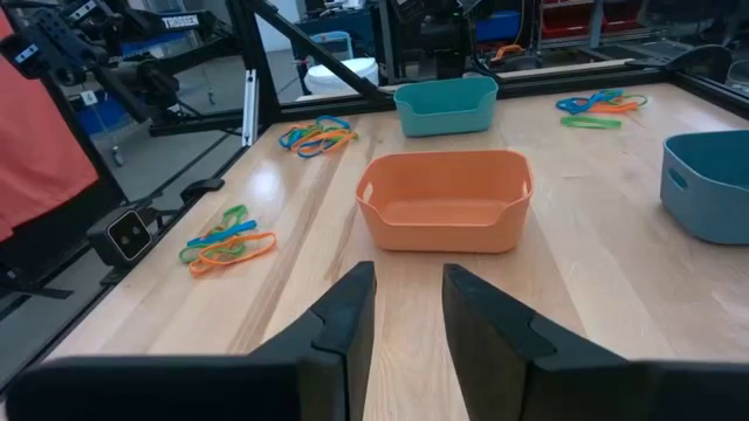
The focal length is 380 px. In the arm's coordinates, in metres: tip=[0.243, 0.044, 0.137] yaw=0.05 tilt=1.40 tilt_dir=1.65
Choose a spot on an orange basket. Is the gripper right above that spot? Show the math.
Orange basket: at (445, 205)
Where the gripper would land: below the image
Gap right in the image ≈ 0.039 m
Gap up in the image ≈ 0.269 m
Image right, in the arm's axes = (cos(yaw), sin(yaw)) = (cos(0.05), sin(0.05)) = (0.999, 0.050)
Image up, in the arm's axes = (-sin(yaw), cos(yaw)) = (-0.050, 0.999)
Move = gap right · image right + gap up · image up = 0.039 · (0.999, 0.050) + 0.269 · (-0.050, 0.999) = (0.026, 0.271) m
Target = tip + move = (0.243, 0.044) + (0.026, 0.271) = (0.269, 0.315) m
Length of the move = √(0.026² + 0.271²) = 0.272 m
Lined up (within 0.02 m)? 0.272 ≥ 0.02, so no
